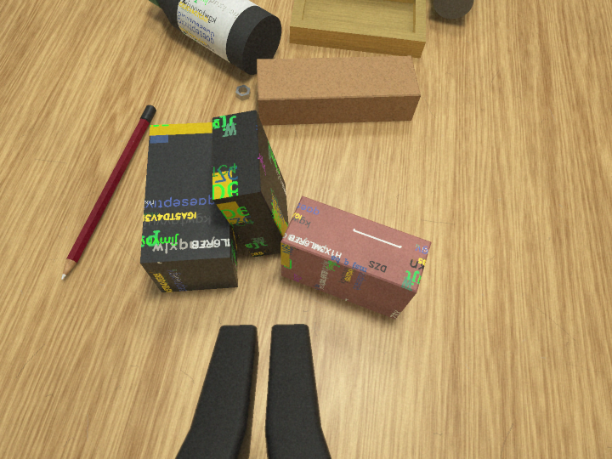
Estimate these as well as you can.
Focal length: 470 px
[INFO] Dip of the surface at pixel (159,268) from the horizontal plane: 90 degrees
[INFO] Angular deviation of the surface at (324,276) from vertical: 0 degrees
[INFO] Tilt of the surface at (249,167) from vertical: 78 degrees
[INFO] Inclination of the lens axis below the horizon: 64 degrees
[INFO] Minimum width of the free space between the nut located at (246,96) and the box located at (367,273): 11 cm
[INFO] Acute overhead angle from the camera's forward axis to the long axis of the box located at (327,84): 81 degrees
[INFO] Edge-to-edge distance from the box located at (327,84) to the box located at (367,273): 9 cm
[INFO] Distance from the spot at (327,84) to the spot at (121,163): 14 cm
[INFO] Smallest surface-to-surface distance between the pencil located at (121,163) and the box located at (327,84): 7 cm
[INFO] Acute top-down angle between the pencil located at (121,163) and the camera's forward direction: 9 degrees
